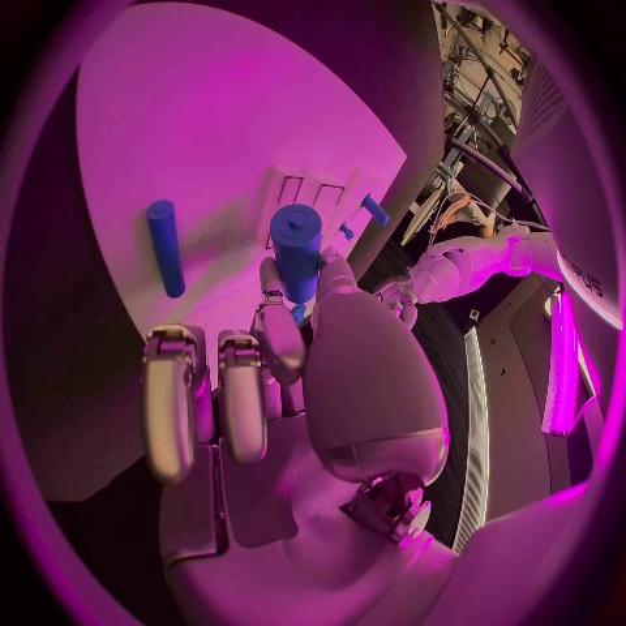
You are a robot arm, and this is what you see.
In the real scene, the spot at [201, 166] and the spot at [305, 201] are separated by 0.082 m, point to point.
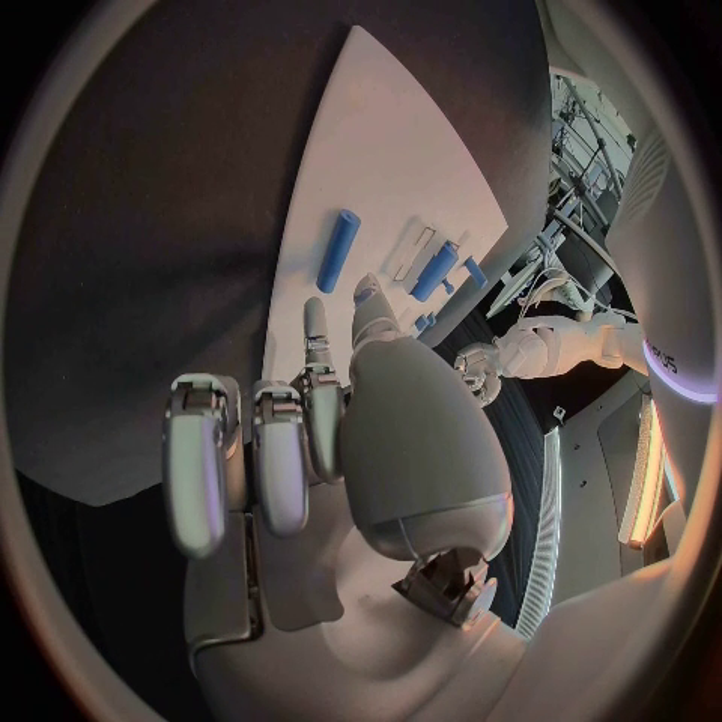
In the real scene, the long blue cylinder at [339, 250] and the spot at [230, 346] are separated by 0.108 m, point to point.
